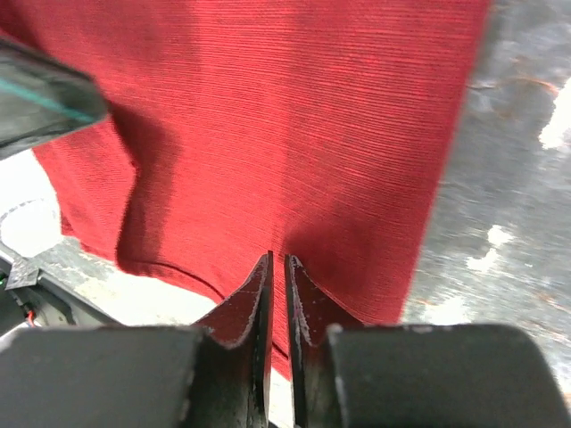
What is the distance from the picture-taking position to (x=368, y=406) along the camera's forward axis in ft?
0.111

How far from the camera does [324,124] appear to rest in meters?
0.128

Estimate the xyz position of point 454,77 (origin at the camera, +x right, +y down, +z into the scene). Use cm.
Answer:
(5.0, -4.1, 10.2)

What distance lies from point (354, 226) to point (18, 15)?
20.4 cm

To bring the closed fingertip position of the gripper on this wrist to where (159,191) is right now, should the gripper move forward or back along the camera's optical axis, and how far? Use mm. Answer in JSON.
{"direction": "forward", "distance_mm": 45}

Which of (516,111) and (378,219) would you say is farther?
(378,219)

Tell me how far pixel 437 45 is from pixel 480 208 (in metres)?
0.053

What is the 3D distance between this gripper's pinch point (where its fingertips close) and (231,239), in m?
0.042

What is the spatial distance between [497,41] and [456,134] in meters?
0.027

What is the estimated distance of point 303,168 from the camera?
0.141 meters

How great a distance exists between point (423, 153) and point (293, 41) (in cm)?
5.9

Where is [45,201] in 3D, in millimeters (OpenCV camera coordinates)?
(-193, -10, 280)

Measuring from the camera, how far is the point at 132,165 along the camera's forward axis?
0.183 metres

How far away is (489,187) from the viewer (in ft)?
0.362

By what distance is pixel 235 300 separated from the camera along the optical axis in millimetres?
96

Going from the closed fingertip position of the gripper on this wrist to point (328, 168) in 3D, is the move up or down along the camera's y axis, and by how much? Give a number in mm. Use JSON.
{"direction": "up", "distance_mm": 38}

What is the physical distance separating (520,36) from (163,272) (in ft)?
0.701

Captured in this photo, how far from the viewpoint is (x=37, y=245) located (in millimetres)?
332

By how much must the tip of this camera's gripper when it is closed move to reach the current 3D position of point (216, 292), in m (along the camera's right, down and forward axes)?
(-0.039, 0.026, 0.062)

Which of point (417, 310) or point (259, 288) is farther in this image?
point (417, 310)

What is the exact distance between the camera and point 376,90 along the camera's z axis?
0.373 ft

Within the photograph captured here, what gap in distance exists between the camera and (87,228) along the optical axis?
23.4 centimetres

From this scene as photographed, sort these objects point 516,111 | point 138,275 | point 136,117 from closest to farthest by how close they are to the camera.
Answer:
point 516,111, point 136,117, point 138,275

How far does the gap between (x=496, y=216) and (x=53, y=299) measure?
413 mm

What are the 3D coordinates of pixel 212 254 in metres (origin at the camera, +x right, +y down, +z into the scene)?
(-0.040, 0.022, 0.196)

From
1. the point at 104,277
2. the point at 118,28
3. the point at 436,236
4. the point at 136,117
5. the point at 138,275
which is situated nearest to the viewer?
the point at 436,236
